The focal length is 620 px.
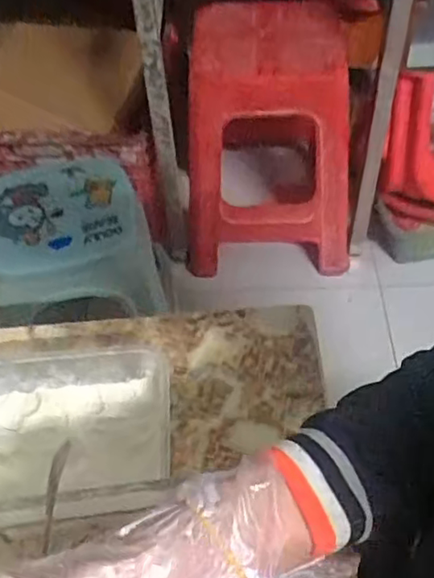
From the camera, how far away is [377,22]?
4.348 ft

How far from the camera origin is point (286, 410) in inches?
20.96

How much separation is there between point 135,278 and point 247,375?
50.0 cm

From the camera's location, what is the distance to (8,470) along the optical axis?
0.49 m

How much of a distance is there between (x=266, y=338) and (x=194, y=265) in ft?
2.46

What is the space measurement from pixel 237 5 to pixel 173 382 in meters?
0.87

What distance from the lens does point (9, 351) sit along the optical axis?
1.941ft

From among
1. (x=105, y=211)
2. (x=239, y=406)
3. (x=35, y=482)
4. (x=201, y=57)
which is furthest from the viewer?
(x=201, y=57)

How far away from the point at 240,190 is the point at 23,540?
123.7cm

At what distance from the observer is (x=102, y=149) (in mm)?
1140

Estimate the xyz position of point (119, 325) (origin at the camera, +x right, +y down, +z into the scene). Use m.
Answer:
(-0.094, 0.036, 0.602)

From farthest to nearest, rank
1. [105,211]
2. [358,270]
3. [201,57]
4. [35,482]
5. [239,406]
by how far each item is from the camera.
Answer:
[358,270] → [201,57] → [105,211] → [239,406] → [35,482]

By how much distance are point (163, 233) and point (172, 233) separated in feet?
0.11

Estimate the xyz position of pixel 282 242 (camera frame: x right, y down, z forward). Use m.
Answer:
(0.132, -0.093, 1.251)

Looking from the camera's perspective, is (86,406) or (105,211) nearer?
(86,406)

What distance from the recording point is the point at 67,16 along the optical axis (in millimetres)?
1350

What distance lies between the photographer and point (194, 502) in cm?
30.0

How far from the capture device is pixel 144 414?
497 millimetres

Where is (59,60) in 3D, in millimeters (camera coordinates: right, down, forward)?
(-353, -511, 1436)

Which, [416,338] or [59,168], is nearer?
[59,168]

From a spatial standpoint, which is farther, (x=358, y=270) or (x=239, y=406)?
(x=358, y=270)

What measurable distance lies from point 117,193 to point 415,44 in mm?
940

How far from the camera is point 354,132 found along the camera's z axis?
4.626 ft
